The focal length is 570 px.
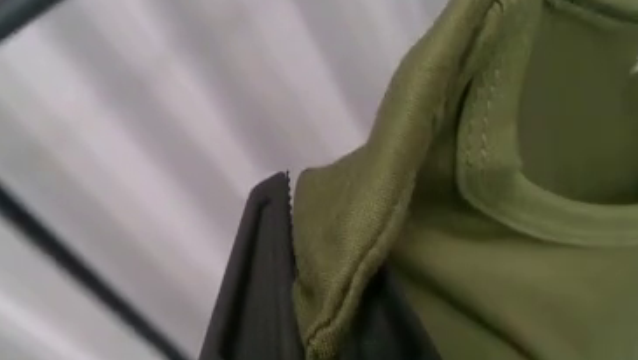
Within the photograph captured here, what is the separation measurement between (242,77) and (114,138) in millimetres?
277

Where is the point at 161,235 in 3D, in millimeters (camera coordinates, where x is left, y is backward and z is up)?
(356, -1243, -125)

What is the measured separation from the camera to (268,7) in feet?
3.481

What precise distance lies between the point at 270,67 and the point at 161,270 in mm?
538

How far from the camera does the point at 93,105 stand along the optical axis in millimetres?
1026

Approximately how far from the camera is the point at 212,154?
1177mm

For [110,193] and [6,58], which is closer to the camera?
[6,58]

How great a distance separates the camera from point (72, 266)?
478mm

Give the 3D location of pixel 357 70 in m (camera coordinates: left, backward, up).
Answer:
(-0.073, -1.199, 0.222)

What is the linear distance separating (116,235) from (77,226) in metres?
0.090

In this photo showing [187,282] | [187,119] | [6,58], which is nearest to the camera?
[6,58]

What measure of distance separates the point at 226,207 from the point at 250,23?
0.409m

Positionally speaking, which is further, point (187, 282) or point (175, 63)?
point (187, 282)

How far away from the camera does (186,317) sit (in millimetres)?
1380

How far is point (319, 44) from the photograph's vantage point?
113.5cm

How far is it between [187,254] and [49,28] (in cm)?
59.2

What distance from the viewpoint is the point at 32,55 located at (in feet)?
3.078

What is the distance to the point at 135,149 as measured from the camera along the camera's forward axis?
43.51 inches

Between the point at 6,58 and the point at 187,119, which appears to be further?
the point at 187,119

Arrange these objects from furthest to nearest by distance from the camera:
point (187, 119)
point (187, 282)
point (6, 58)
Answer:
point (187, 282) → point (187, 119) → point (6, 58)

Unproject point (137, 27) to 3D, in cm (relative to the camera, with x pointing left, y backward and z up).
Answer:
(32.3, -98.4, 27.0)

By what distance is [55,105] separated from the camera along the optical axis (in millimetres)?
999

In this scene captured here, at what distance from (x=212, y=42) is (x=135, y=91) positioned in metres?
0.171
